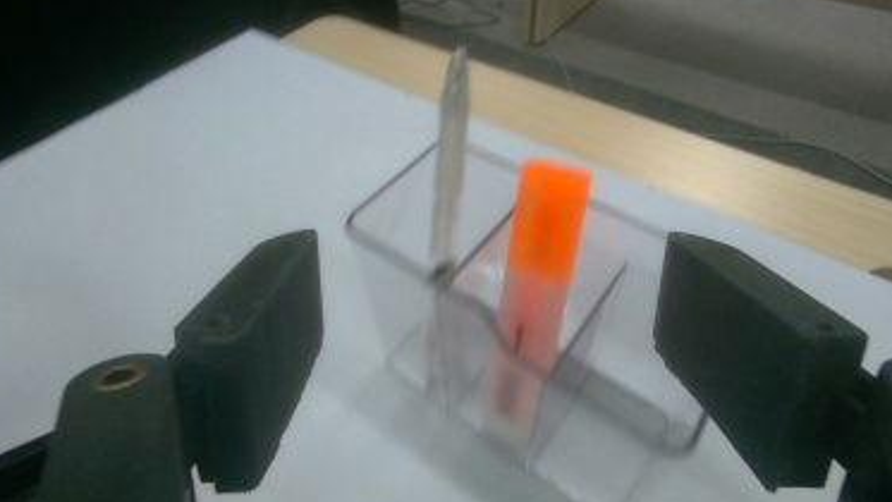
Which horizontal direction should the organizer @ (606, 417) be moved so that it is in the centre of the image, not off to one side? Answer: left
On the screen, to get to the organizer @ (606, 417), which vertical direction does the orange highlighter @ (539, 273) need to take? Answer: down
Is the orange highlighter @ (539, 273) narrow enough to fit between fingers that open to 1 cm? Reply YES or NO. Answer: NO
